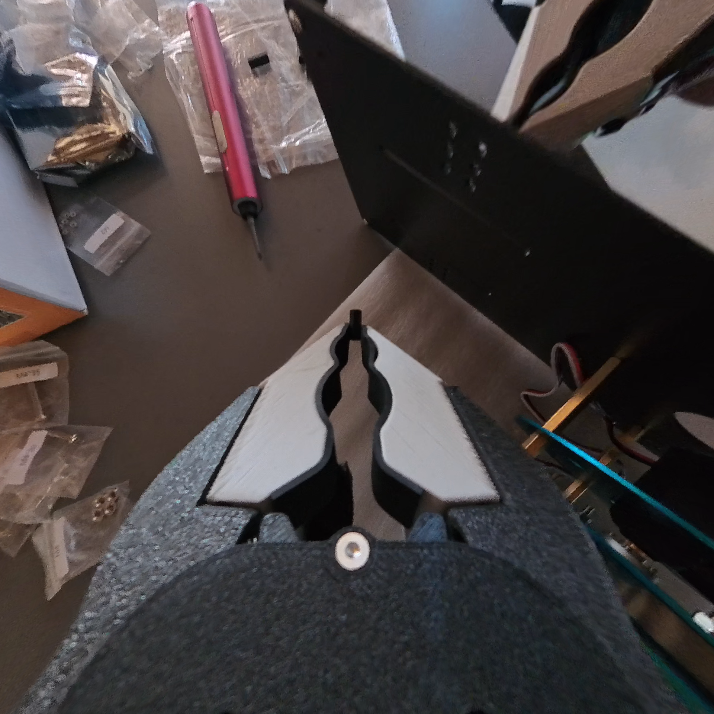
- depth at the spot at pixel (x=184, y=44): 22.9 cm.
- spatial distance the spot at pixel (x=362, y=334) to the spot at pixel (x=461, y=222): 6.0 cm.
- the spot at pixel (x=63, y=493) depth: 17.2 cm.
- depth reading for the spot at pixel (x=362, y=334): 13.6 cm.
